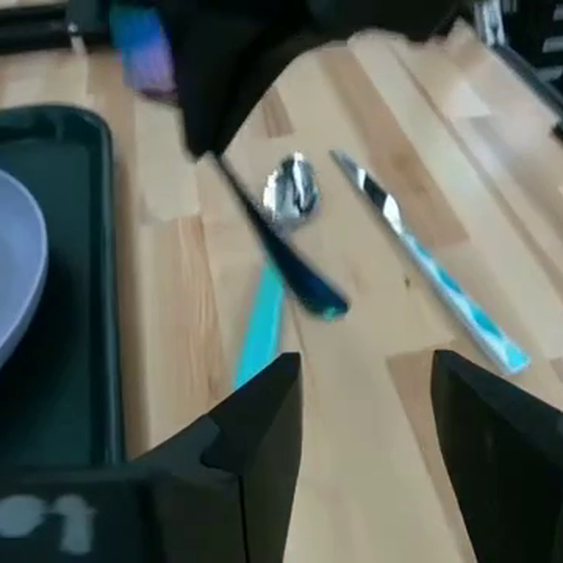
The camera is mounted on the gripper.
- If someone said the knife near column 498, row 344 is to the right of the spoon near column 293, row 188 in this photo, would they be wrong?
= no
- Reading across the image the way English is read, which one comes earlier, the knife near column 498, row 344 or the spoon near column 293, row 188?
= the spoon
